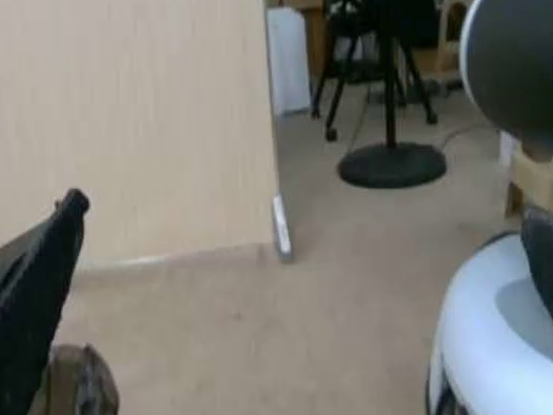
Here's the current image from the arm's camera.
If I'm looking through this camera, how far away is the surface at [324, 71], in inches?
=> Roughly 131 inches
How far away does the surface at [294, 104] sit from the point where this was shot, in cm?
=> Roughly 302 centimeters
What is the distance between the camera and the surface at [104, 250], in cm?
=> Roughly 142 centimeters
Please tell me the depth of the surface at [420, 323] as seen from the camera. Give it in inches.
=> Roughly 42 inches
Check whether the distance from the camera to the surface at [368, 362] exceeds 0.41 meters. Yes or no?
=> Yes
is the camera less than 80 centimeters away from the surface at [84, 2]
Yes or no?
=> No
